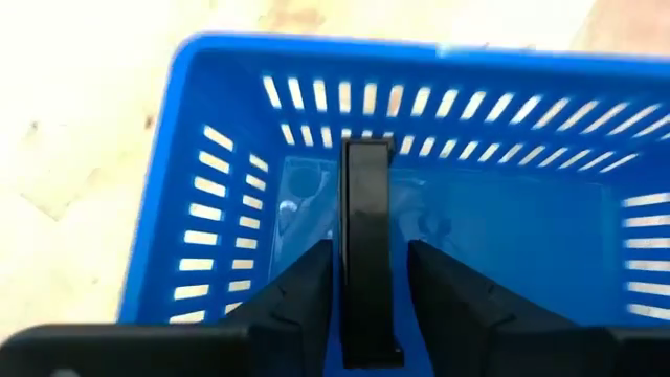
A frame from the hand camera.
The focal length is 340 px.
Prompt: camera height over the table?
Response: The camera is at 13.9 cm.

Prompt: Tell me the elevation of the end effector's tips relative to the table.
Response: The tips are 2.7 cm up.

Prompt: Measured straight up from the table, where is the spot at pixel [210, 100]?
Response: Its height is 5.3 cm.

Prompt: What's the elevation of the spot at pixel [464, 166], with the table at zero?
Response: It's 0.0 cm up.

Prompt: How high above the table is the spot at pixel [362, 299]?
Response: It's 4.1 cm up.

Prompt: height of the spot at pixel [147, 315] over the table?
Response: Its height is 5.8 cm.

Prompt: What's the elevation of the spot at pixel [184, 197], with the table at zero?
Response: It's 5.4 cm up.

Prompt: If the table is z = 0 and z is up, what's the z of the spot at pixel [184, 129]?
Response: Its height is 5.9 cm.

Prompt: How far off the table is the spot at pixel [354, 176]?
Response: It's 4.1 cm up.

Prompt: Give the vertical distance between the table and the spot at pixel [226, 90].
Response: It's 5.0 cm up.

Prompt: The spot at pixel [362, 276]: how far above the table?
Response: Its height is 4.1 cm.

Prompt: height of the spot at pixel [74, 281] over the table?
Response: Its height is 0.0 cm.

